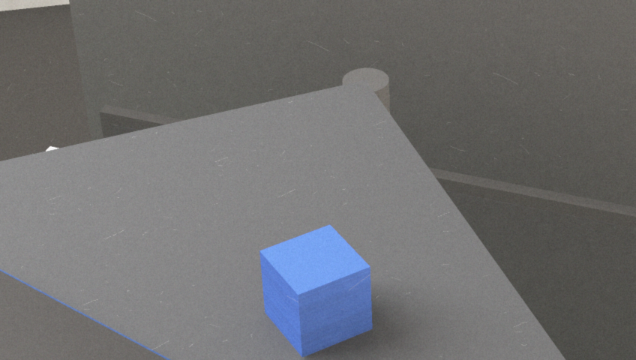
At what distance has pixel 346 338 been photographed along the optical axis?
1.764ft

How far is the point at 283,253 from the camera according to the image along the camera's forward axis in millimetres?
534

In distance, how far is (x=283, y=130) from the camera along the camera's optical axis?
648mm

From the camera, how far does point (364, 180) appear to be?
2.019 ft

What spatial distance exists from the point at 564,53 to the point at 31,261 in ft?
1.730

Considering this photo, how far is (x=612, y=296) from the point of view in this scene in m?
0.889

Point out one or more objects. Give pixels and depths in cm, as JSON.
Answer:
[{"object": "block", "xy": [316, 289], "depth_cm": 51.8}]

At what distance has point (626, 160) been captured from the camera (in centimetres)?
104.7

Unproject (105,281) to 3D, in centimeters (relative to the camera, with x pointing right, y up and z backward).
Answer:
(-7.9, -3.8, -57.0)

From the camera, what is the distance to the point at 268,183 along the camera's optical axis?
2.023ft

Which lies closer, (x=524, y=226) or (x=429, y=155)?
(x=524, y=226)

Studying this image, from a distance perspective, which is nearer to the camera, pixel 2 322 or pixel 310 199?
pixel 2 322

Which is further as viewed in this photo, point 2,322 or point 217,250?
point 217,250

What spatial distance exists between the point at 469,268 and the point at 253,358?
9.1 centimetres

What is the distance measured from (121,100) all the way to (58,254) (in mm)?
625

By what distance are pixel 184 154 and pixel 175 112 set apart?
1.815ft

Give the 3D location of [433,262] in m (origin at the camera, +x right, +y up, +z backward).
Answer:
(0.043, -0.031, -0.570)

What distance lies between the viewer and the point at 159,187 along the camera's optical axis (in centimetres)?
61.8
